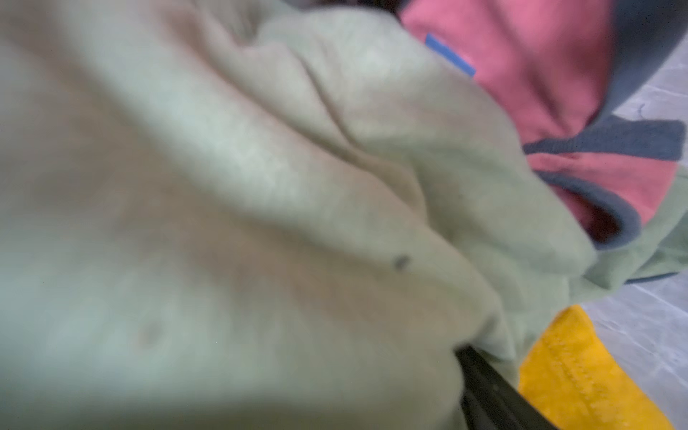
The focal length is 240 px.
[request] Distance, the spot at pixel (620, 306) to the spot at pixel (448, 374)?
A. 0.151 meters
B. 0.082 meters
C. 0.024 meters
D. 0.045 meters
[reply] A
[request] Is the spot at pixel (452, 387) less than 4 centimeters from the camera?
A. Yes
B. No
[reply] B
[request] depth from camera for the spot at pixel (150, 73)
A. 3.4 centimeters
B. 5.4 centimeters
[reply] B
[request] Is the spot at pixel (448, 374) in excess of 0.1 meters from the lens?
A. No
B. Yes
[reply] A
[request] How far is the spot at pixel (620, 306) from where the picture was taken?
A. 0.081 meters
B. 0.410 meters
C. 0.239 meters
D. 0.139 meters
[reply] D
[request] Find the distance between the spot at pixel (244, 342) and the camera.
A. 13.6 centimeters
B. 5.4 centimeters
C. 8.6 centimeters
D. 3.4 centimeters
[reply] B
